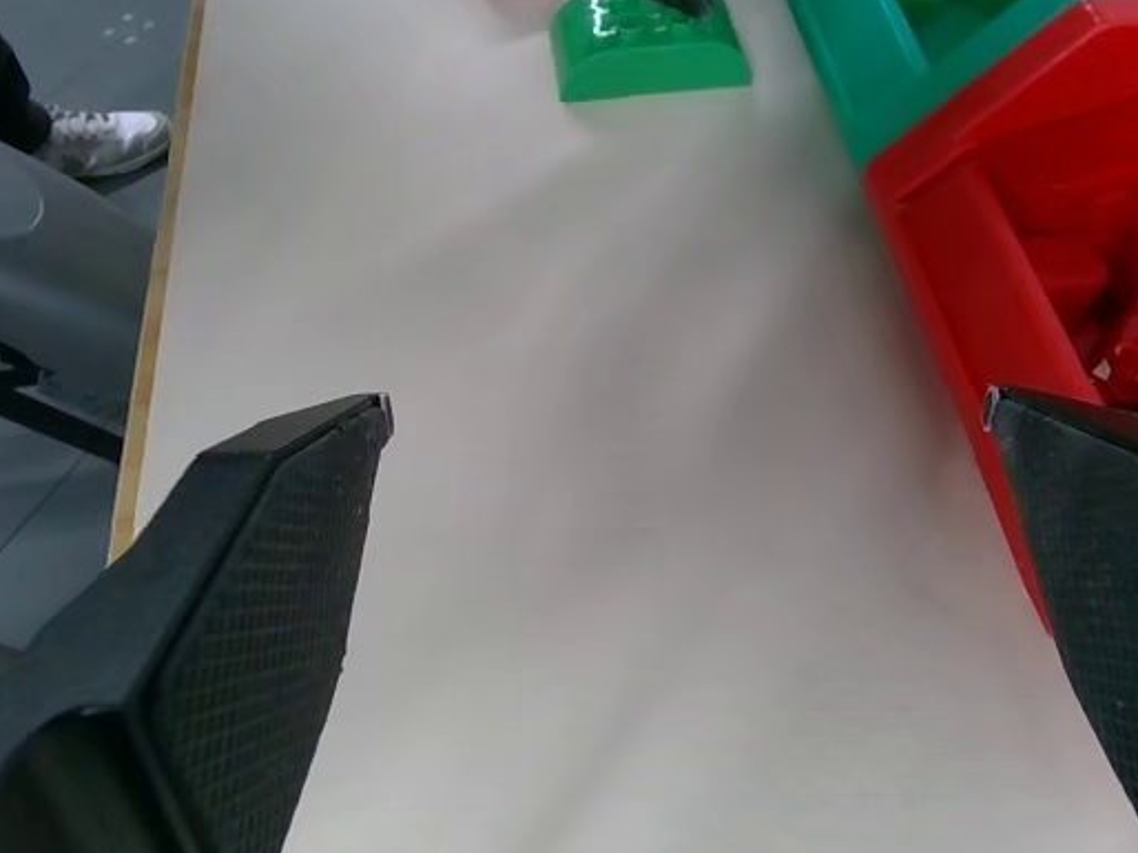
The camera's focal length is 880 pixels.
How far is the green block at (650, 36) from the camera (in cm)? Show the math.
Physical size ≈ 5.8 cm
Opposite edges: (554, 46), (733, 29)
Apparent size = √((733 − 554)² + (46 − 29)²) = 180 px
Depth = focal length × physical size / apparent size = 880 × 5.8 / 180 = 28.4 cm
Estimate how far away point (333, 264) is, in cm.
25.0
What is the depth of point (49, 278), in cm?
43.9
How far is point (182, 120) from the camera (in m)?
0.277
